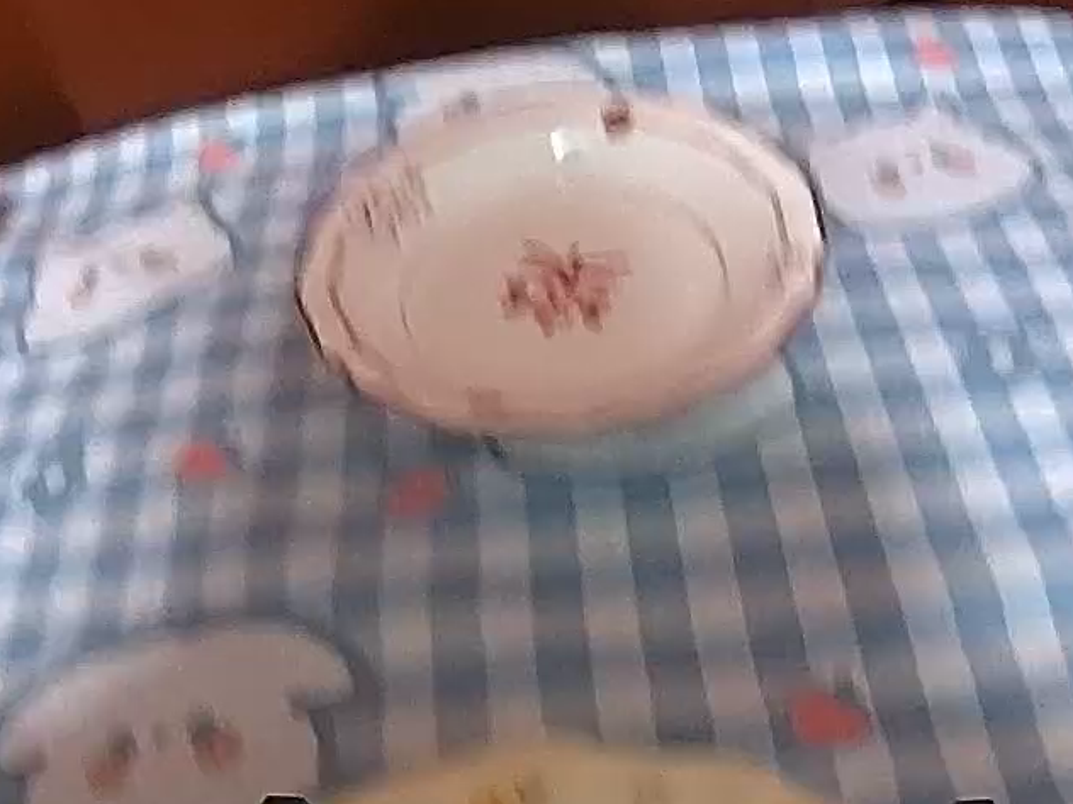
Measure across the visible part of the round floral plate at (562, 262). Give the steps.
True size ≈ 17.5 cm
Edges: (299, 280), (821, 242)
Size in the image = sqrt((821 - 299)^2 + (280 - 242)^2) = 523 px
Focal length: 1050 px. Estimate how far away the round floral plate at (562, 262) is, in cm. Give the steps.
Distance = focal length * true size / size in the image = 1050 * 17.5 / 523 = 35.1 cm
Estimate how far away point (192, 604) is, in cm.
30.5
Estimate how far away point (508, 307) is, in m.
0.357
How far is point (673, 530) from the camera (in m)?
0.310
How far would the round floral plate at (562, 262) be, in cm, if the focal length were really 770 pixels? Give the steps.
Distance = focal length * true size / size in the image = 770 * 17.5 / 523 = 25.8 cm
